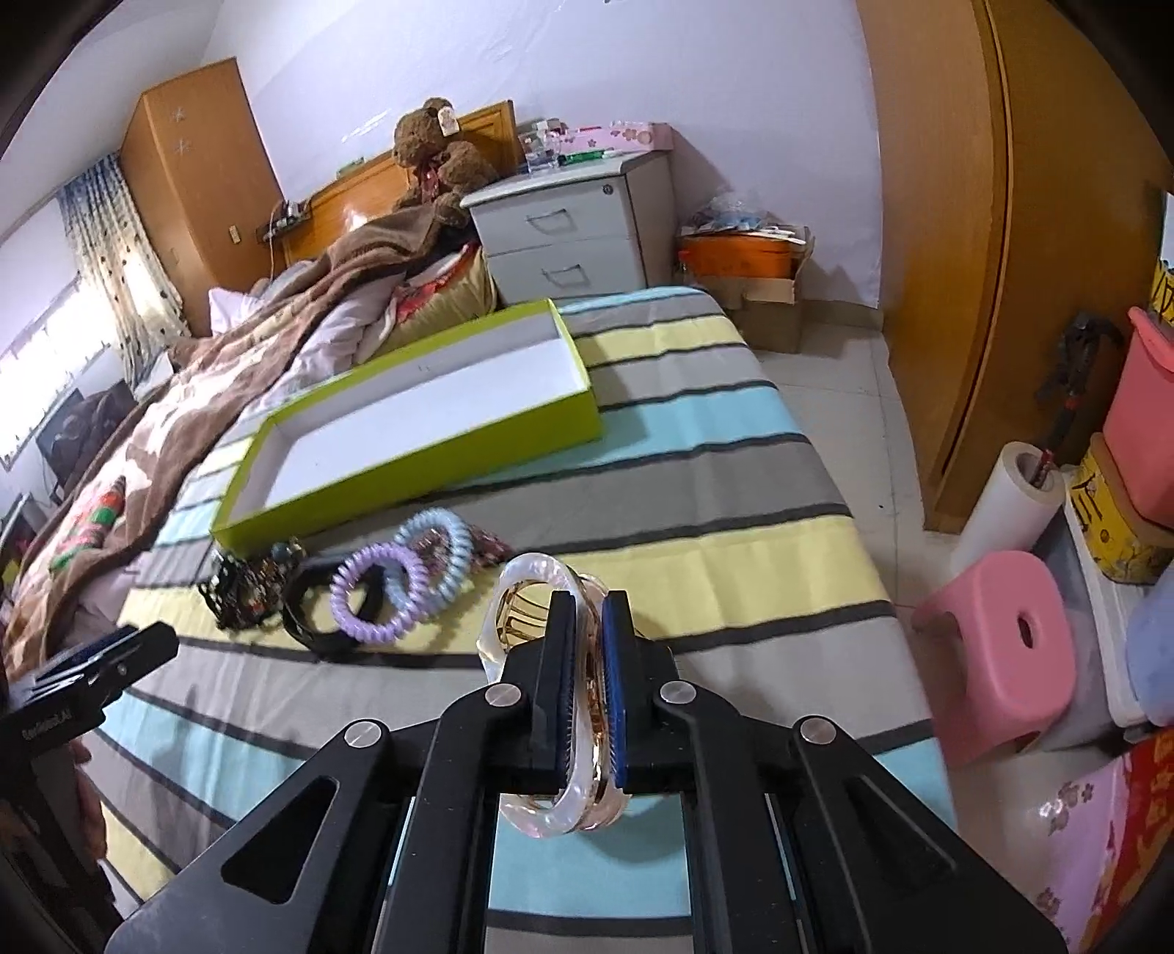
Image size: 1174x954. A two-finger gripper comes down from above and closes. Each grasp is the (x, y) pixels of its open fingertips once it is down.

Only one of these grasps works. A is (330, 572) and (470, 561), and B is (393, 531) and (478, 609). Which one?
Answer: B

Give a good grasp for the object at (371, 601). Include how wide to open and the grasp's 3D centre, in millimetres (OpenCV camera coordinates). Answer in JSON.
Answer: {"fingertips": [[338, 634], [466, 515]], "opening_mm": 90, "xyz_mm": [-89, 40, 206]}

